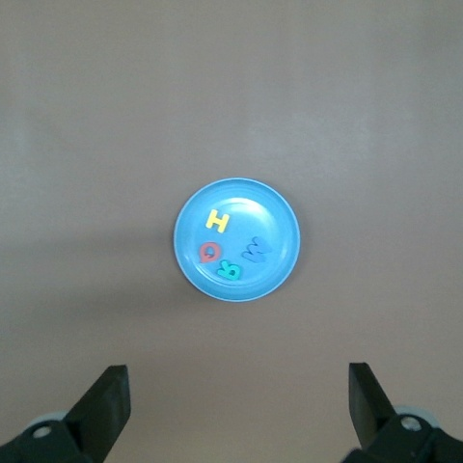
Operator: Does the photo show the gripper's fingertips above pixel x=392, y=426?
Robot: Yes
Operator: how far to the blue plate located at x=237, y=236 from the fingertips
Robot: Around 44.7 cm
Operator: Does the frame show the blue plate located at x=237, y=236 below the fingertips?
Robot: No
